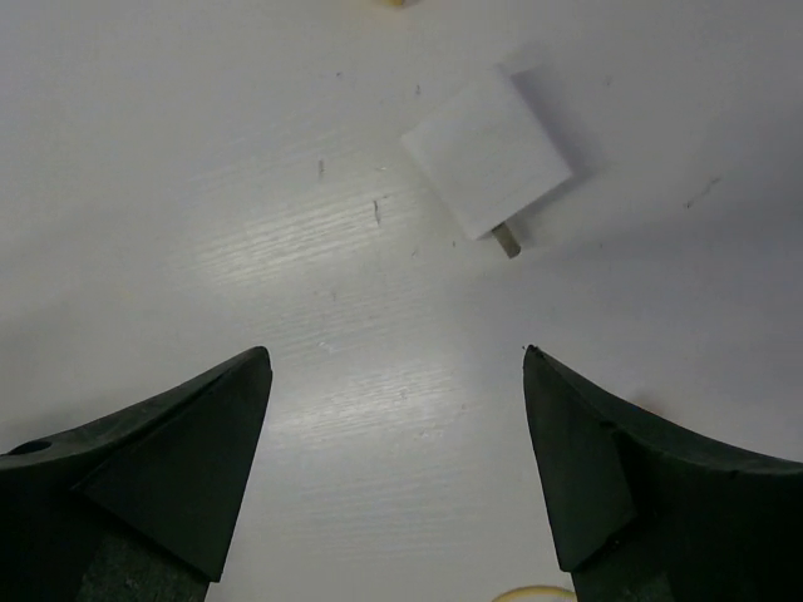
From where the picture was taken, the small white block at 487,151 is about 20.1 cm away.
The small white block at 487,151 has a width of 4.9 cm.
